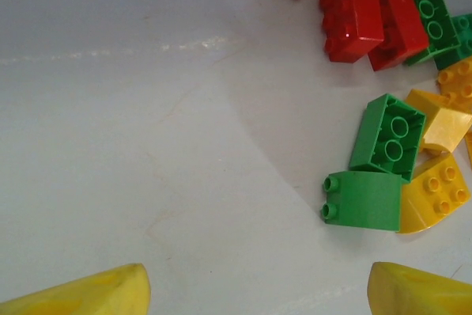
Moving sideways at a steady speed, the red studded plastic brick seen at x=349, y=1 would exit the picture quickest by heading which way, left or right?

right

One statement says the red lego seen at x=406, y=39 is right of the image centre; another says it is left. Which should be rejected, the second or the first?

the second

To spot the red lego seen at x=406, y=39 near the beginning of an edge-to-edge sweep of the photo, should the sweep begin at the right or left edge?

right

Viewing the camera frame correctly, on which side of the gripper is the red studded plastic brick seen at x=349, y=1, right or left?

right

